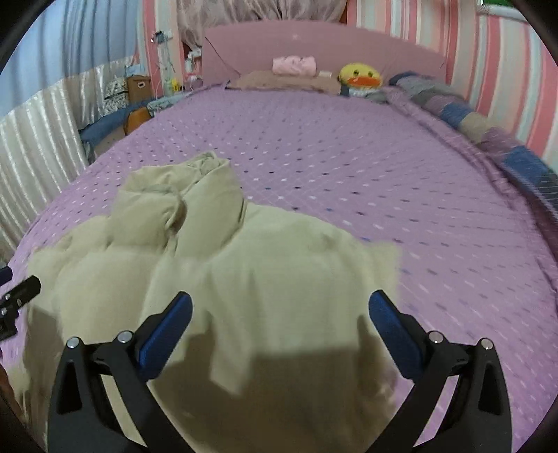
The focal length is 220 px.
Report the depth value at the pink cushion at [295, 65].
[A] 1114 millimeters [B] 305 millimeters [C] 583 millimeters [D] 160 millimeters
A
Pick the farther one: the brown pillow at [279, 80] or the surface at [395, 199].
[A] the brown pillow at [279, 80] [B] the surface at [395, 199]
A
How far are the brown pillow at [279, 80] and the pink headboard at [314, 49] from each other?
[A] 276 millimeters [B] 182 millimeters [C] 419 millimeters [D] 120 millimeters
C
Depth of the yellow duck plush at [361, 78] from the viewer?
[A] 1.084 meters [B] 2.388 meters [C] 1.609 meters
A
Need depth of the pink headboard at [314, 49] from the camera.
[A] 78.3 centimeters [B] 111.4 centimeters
B
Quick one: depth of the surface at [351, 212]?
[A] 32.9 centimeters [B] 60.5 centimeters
A
